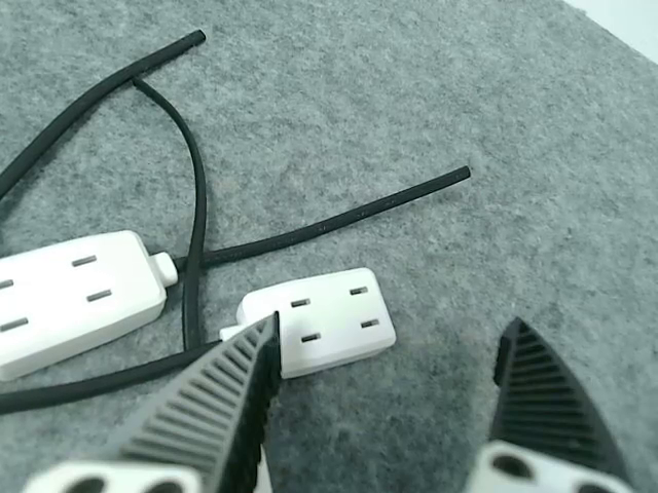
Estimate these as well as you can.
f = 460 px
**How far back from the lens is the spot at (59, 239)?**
15.9 cm.

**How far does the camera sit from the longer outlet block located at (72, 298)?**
13.2 cm.

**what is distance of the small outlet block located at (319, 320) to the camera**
15.4 cm.

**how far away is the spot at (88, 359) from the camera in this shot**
14.5 cm.

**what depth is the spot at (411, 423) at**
16.9 cm.

